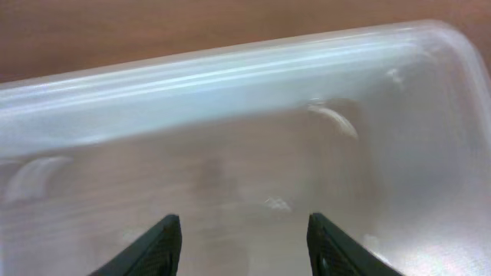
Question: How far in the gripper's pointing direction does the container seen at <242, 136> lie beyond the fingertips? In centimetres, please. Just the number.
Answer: 12.3

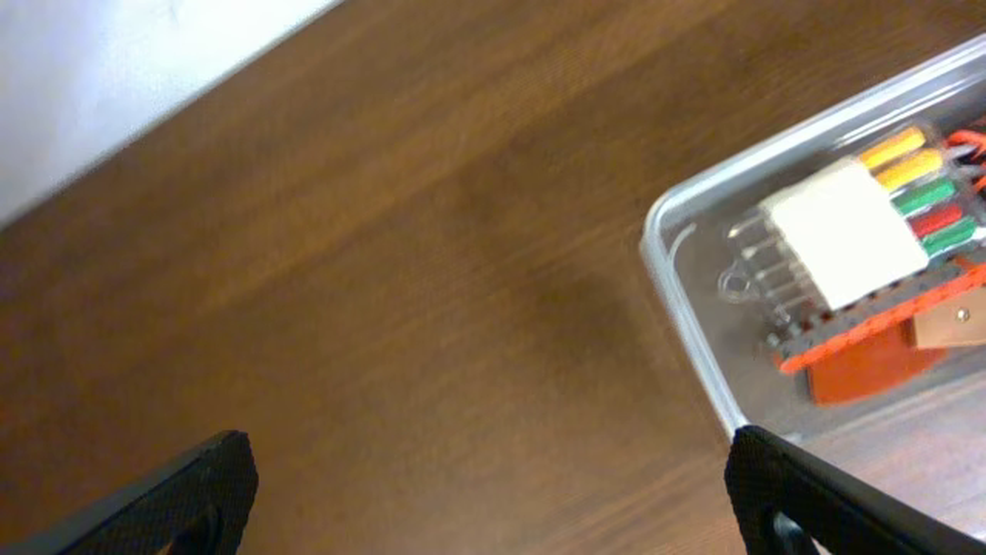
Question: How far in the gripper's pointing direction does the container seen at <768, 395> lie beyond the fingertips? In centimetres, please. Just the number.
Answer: 17.4

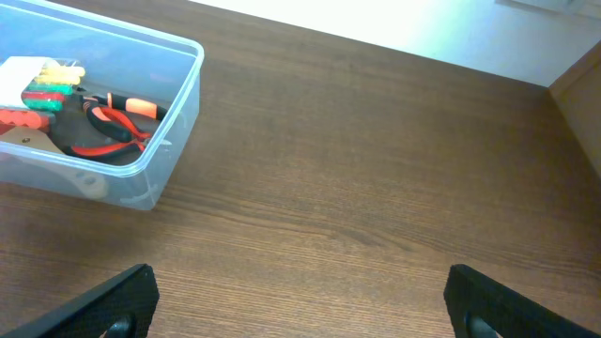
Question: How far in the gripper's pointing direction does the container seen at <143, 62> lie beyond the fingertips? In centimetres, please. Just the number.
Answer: 31.5

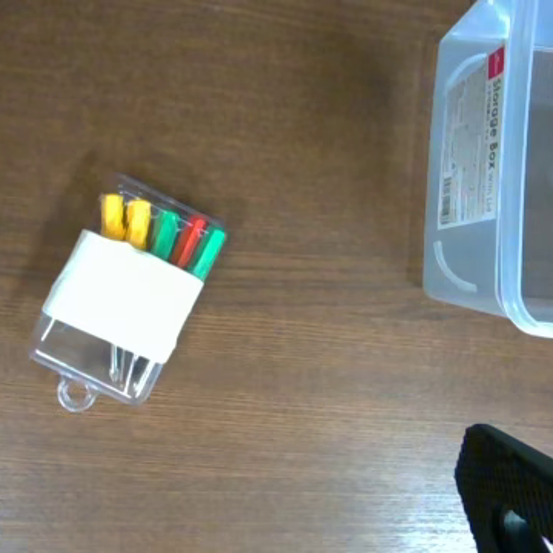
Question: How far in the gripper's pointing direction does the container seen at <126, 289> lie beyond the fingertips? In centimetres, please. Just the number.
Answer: 16.0

